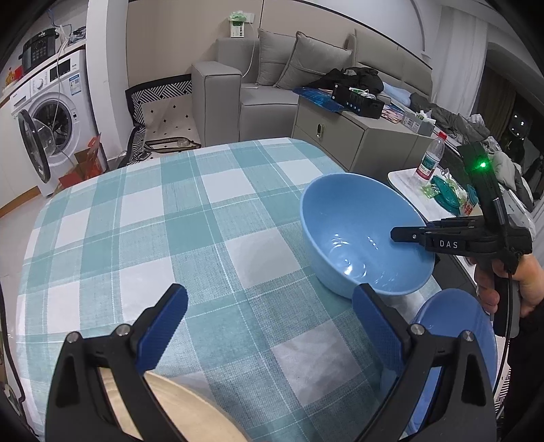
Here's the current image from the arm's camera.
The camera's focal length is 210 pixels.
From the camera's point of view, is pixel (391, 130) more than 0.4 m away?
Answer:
yes
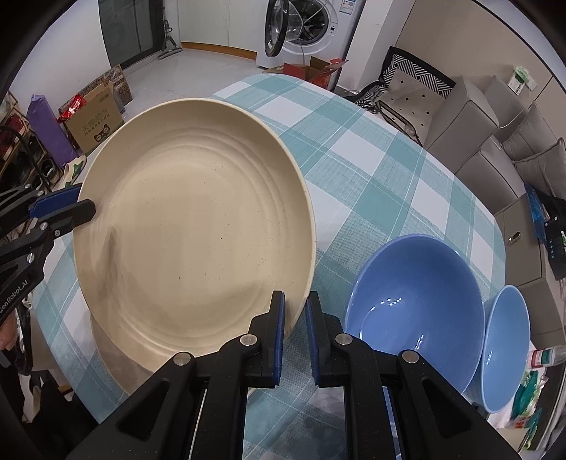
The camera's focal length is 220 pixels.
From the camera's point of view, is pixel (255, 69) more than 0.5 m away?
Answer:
yes
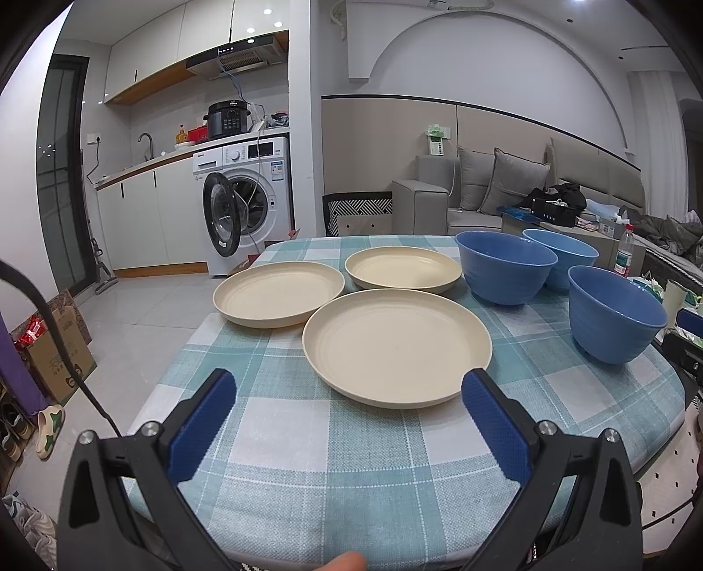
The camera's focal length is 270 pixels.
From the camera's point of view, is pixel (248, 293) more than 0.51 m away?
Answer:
no
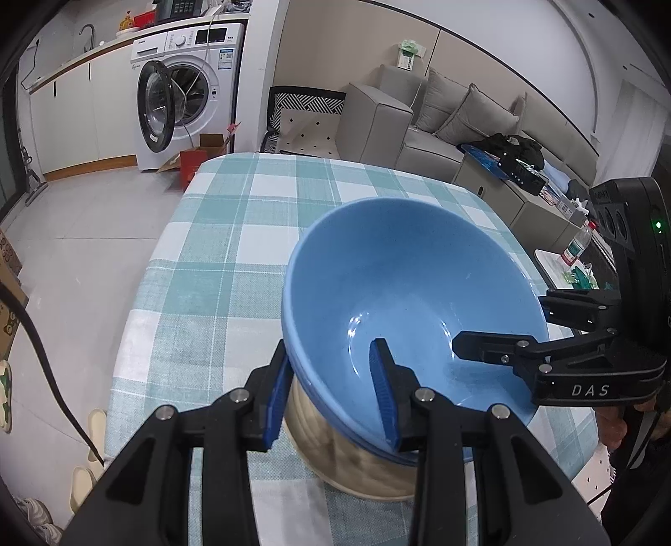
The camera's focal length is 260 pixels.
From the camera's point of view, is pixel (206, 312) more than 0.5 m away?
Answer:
no
